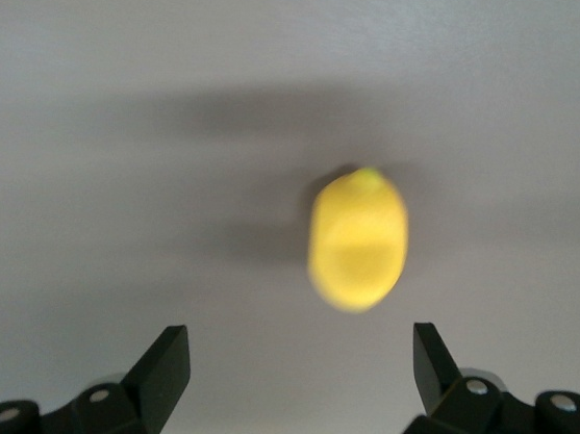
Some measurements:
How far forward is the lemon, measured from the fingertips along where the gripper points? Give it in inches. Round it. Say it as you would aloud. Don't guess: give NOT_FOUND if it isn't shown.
three inches
